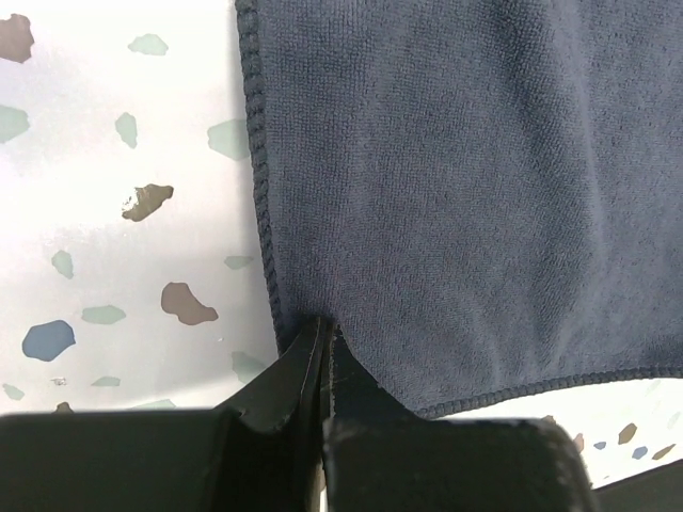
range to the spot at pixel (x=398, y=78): 4.8 in
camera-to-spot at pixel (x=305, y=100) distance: 4.6 in
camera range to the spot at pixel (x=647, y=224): 7.0 in
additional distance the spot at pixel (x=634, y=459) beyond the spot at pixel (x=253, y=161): 6.3 in
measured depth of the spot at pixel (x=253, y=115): 4.5 in
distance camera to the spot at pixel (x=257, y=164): 4.7 in
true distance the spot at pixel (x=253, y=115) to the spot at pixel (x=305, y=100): 0.6 in
